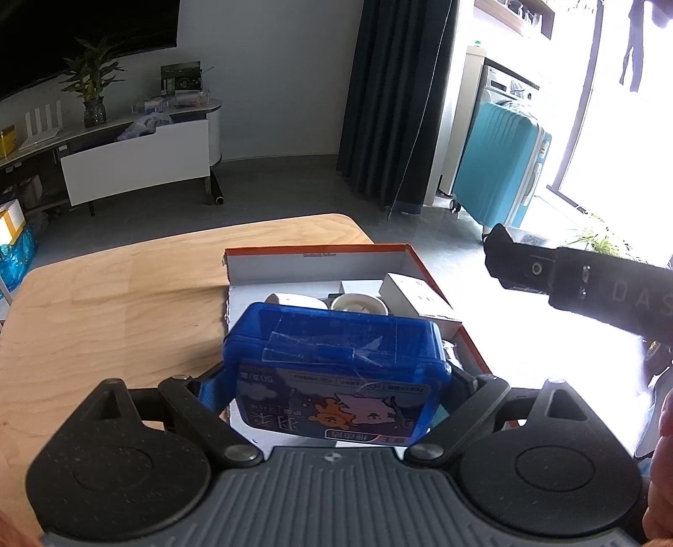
Q1. Next, the distance between the surface at x=577, y=352 and the surface at x=362, y=150. (Unit: feet) Use a full sentence.
A1. Taking depth into account, the surface at x=577, y=352 and the surface at x=362, y=150 are 4.1 feet apart.

Q2. Distance of the surface at x=171, y=118 from camera < 5 feet? Yes or no?
A2. Yes

Q3. closer one? the surface at x=577, y=352 / the surface at x=444, y=366
Use a full sentence.
A3. Of the surface at x=577, y=352 and the surface at x=444, y=366, the camera is closer to the surface at x=444, y=366.

Q4. Taking depth into account, what's the distance between the surface at x=444, y=366 and the surface at x=271, y=165? (Unit: feet) Use a full sentence.
A4. The actual distance between the surface at x=444, y=366 and the surface at x=271, y=165 is close to 5.5 feet.

Q5. The surface at x=570, y=120 and the surface at x=249, y=96: which is further from the camera? Use a full sentence.
A5. When the surface at x=570, y=120 and the surface at x=249, y=96 are compared by camera distance, the farther is the surface at x=570, y=120.

Q6. In this image, is the surface at x=271, y=165 over 2 feet away from the camera? Yes or no?
A6. Yes

Q7. What's the distance from my viewpoint to the surface at x=362, y=150? (Unit: feet) Use a full sentence.
A7. Looking through the camera, the surface at x=362, y=150 is about 4.4 feet away.

